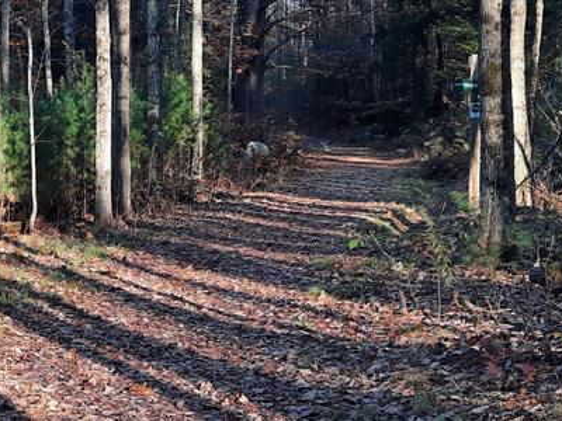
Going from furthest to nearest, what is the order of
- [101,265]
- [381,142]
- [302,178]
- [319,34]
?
[319,34], [381,142], [302,178], [101,265]

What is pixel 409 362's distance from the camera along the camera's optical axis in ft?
25.0

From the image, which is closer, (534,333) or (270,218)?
(534,333)

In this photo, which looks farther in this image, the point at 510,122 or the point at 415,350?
the point at 510,122

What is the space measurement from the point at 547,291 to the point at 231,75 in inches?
818

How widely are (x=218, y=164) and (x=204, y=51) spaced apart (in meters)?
8.01

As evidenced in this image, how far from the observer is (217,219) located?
55.8 feet

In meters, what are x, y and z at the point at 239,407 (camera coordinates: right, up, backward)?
(-0.33, -1.51, -6.92)

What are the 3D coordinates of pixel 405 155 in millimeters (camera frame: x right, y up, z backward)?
(4057, 1870, -31474)

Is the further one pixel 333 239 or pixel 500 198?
pixel 333 239

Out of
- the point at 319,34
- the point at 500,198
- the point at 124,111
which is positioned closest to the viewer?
the point at 500,198

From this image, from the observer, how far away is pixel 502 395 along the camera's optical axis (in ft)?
21.2

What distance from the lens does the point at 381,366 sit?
300 inches

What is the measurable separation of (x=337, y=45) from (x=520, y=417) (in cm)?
4831

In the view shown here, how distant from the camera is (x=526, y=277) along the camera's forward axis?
1019 cm

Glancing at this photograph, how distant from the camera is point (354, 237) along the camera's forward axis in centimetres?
1402

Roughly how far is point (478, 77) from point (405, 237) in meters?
2.64

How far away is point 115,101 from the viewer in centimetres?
1625

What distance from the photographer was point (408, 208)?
17065 mm

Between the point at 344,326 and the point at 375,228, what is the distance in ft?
19.3

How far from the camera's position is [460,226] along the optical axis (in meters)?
14.2

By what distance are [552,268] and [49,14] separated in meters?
19.8

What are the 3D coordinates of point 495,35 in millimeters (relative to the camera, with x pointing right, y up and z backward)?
(2435, 2040, -11078)
